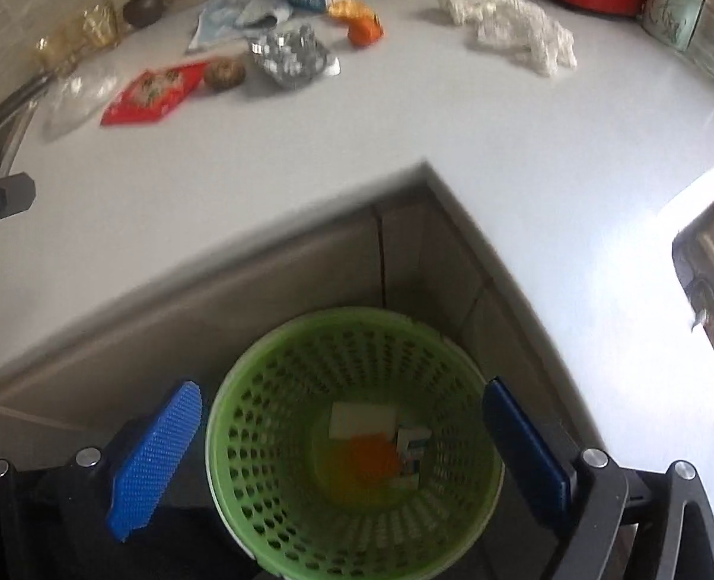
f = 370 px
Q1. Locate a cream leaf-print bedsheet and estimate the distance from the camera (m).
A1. Can't see any cream leaf-print bedsheet.

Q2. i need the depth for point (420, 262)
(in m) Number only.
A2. 0.33

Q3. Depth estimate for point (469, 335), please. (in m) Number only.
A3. 0.30

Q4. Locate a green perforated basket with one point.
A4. (247, 365)

